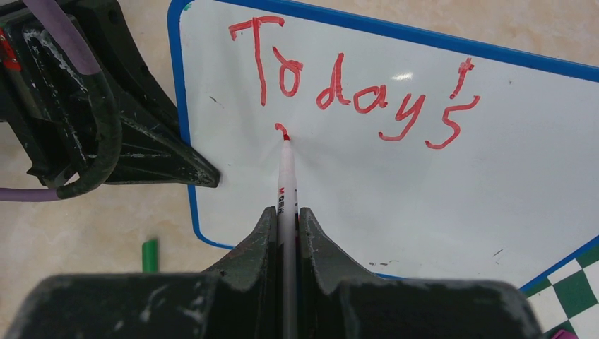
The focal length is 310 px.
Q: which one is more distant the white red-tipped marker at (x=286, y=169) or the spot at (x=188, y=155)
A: That's the spot at (x=188, y=155).
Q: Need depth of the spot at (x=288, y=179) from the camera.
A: Approximately 15.7 cm.
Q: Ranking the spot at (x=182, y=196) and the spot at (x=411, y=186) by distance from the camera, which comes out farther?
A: The farther one is the spot at (x=182, y=196).
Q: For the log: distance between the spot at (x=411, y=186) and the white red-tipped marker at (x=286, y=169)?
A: Straight line: 9.0 cm.
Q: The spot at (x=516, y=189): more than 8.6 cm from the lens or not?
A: yep
